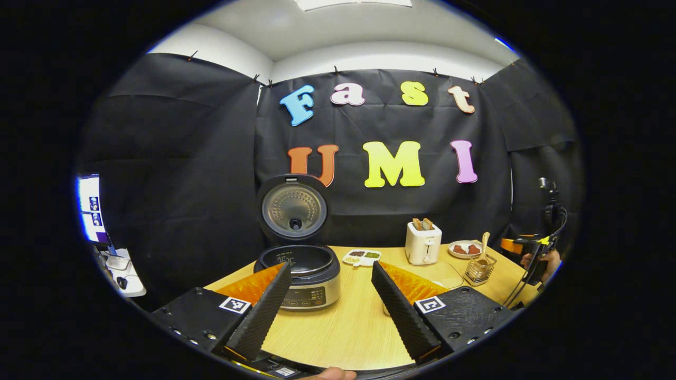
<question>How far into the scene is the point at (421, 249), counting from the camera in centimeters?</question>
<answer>About 55.3 cm from the camera.</answer>
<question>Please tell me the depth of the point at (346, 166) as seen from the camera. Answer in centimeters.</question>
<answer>The depth is 98.4 cm.</answer>
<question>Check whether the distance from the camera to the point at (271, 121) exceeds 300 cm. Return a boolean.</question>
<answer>False</answer>
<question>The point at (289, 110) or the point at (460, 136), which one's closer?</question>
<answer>Should be the point at (460, 136).</answer>
